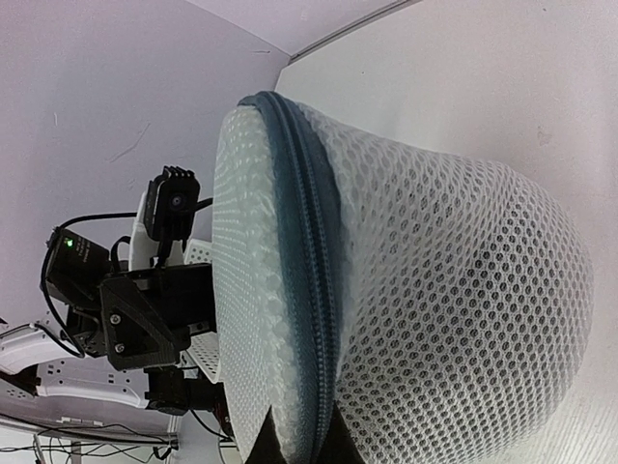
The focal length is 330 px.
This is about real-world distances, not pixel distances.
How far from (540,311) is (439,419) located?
0.06 m

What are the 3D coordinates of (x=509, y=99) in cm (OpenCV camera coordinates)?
(21.6, -13.9, 28.1)

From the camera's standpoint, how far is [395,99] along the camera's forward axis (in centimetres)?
42.2

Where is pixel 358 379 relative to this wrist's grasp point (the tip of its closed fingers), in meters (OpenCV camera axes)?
(0.018, -0.003, 0.007)

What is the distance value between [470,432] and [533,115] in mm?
291

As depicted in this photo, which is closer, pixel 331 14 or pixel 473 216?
pixel 473 216

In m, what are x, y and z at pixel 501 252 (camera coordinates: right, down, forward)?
(0.079, 0.008, 0.116)

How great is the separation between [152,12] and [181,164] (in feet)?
1.24

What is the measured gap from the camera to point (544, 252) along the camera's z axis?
0.12 metres

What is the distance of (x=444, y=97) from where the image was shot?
35.2cm

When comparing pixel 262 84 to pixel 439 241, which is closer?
pixel 439 241

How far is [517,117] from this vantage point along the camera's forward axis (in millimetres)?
271

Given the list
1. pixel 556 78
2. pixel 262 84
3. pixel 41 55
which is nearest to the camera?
pixel 556 78

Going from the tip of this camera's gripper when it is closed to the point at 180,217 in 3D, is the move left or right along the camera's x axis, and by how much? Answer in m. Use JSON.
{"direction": "left", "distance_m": 0.094}

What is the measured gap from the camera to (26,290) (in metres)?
0.52

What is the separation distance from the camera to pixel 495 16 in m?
0.30

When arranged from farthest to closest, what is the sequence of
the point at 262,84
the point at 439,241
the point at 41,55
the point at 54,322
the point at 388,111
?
the point at 262,84
the point at 41,55
the point at 388,111
the point at 54,322
the point at 439,241

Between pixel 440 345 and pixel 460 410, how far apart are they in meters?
0.03

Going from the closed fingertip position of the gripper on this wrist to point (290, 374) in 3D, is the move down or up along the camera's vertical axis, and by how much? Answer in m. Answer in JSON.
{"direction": "up", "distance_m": 0.021}

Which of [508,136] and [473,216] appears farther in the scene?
[508,136]

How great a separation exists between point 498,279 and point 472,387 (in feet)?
0.14

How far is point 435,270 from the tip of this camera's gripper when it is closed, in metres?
0.06

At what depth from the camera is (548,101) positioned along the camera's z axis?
0.796 feet

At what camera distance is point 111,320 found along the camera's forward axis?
188 millimetres

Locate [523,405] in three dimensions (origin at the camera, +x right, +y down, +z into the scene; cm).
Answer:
(9.9, 7.7, 11.2)

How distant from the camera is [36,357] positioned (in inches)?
12.27

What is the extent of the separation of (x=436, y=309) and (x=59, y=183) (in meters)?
0.70
